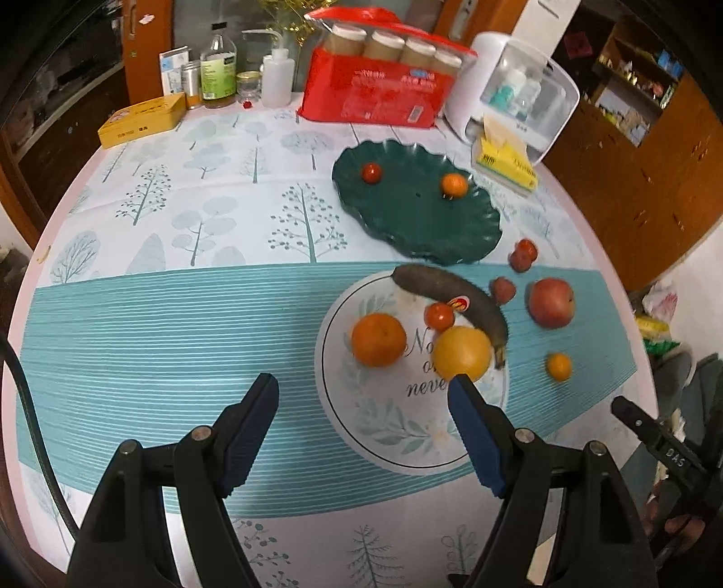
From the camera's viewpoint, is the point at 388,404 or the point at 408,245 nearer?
the point at 388,404

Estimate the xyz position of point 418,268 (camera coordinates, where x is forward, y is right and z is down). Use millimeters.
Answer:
(269, 58, -37)

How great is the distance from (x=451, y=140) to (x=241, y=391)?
0.597 meters

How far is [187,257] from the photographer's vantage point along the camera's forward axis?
0.809ft

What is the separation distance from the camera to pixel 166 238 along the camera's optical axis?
25.1 cm

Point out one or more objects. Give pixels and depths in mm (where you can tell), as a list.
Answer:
- yellow citrus [463, 354]: 215 mm
- small orange [453, 186]: 348 mm
- green plate [420, 226]: 328 mm
- yellow tissue pack [504, 158]: 416 mm
- yellow tin [143, 120]
- white plate [389, 434]: 214 mm

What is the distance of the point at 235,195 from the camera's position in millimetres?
298

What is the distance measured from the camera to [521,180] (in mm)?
432

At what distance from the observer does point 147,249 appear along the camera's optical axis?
0.785 feet

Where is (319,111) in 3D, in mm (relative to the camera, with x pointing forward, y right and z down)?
(397, -70, -343)

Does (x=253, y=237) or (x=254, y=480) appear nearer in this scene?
(x=254, y=480)

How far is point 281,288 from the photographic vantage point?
10.05 inches

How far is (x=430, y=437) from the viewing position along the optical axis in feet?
0.720

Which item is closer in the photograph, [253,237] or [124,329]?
[124,329]

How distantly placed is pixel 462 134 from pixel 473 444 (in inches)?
24.10

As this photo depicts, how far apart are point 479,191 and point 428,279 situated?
0.226 m

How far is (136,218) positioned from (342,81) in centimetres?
37.0

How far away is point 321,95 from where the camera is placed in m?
0.364
